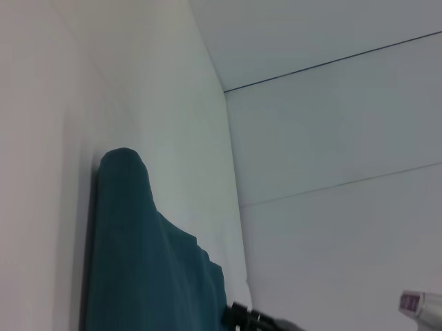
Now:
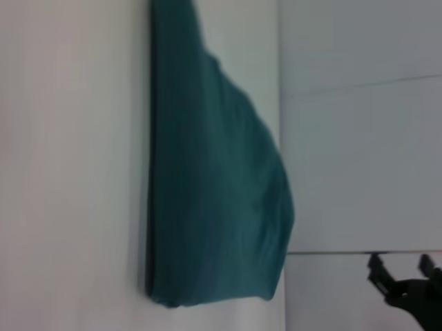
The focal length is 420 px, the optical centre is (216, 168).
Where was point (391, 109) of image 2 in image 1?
[345, 212]
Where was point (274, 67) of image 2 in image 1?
[232, 183]
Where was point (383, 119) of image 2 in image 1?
[340, 223]
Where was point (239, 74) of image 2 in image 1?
[195, 205]
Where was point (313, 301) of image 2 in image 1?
out of view
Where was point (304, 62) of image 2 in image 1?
[259, 174]
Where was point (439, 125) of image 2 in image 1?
[392, 223]
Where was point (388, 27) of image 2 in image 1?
[329, 137]
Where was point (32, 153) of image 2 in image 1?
out of view
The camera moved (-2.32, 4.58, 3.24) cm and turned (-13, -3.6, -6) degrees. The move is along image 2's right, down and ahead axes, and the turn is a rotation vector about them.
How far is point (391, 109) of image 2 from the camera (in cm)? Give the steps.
Match in image 1: (345, 212)
Lens distortion: small
Without the rotation = (345, 212) rotated by (13, 3.6, 6) degrees = (374, 131)
Shift in y = 131 - 109 = 22 px
Pixels from centre = 131 - 168 = -37 px
Depth = (focal length * move down - pixels from centre * move ahead) / shift = (420 * 4.58 - (-37) * 3.24) / 22 = (1923.6 - (-119.88)) / 22 = 2043.48 / 22 = 92.9 cm
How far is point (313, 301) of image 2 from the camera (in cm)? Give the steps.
Match in image 1: out of view, so can't triangulate
Estimated depth: about 80.7 cm
